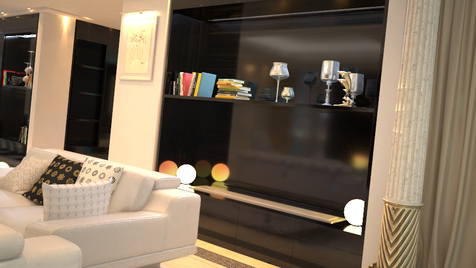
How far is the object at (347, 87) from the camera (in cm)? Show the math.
Opposite edges: (346, 71), (344, 106)
Physical span ≈ 28.5 cm
Apparent span = √((346 − 344)² + (106 − 71)²) = 35 px
Focal length ≈ 460 px
Depth = focal length × physical span / apparent span = 460 × 28.5 / 35 = 374.6 cm
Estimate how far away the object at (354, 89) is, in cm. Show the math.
Opposite edges: (355, 73), (354, 105)
Physical span ≈ 28.1 cm
Apparent span = √((355 − 354)² + (105 − 73)²) = 32 px
Depth = focal length × physical span / apparent span = 460 × 28.1 / 32 = 403.9 cm
